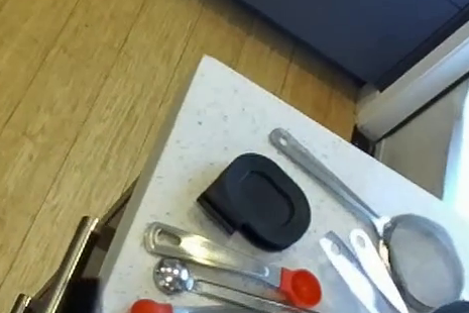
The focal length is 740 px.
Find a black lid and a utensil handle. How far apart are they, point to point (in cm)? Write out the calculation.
Black lid: pixel (252, 200), depth ≈ 45.0 cm
Utensil handle: pixel (292, 149), depth ≈ 49.6 cm
Difference across the image ≈ 4.8 cm
Depth difference = 49.6 - 45.0 = 4.6 cm
Straight-line distance = √(difference across the image² + depth difference²) = √(4.8² + 4.6²) = 6.6 cm
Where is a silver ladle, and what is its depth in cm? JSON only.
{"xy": [177, 281], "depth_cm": 41.2}
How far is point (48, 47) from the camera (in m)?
1.610
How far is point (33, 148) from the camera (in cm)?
149.3
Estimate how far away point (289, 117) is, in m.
0.515
